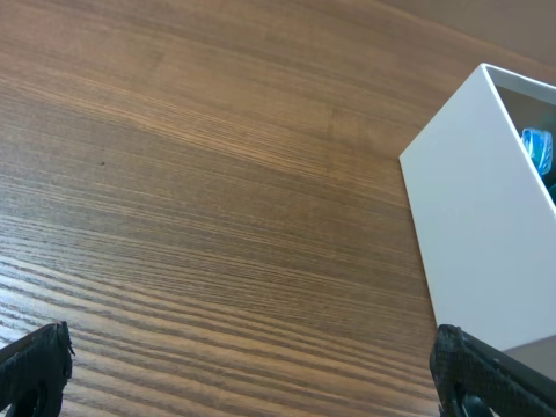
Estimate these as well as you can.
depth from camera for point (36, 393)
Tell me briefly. Around 7.9 cm.
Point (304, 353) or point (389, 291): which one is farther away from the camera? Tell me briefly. Farther: point (389, 291)
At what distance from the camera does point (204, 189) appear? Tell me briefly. 26.1 cm or so.
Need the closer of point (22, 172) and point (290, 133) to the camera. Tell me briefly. It's point (22, 172).
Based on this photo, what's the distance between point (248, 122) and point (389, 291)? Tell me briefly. My estimate is 17.2 cm.
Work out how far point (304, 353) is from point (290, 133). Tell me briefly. Approximately 18.1 cm.
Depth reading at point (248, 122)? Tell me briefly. 31.5 cm from the camera.
